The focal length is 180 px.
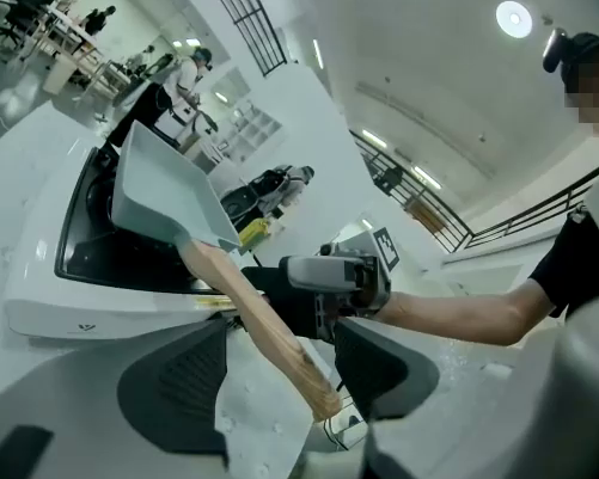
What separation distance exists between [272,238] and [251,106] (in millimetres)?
2707

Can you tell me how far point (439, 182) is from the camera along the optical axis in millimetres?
5512

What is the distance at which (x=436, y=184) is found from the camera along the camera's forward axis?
556.2 centimetres

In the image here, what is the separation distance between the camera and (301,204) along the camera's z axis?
8.737 feet

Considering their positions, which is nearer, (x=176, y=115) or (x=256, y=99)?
(x=176, y=115)

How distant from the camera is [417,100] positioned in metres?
3.931

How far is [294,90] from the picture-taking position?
3.112 m

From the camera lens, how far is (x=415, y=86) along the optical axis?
11.858 feet

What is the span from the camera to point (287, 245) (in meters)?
2.609

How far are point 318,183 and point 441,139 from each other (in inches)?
189.85

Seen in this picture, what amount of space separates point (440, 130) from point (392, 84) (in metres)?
1.988

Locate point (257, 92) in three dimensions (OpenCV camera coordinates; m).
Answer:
(-0.922, -3.421, 3.378)

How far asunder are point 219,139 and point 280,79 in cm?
207.4

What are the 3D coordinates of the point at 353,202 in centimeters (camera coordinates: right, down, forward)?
(77.3, -52.4, 251.1)

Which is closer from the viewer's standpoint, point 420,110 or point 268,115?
point 268,115

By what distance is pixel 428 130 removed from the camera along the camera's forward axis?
4.426 metres

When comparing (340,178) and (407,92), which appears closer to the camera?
(340,178)

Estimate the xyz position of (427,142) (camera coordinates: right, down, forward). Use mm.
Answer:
(4216, -3065, 4803)

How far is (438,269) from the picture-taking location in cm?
325.1

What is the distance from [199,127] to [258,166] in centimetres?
160.6

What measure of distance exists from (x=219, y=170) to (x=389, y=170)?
3896mm
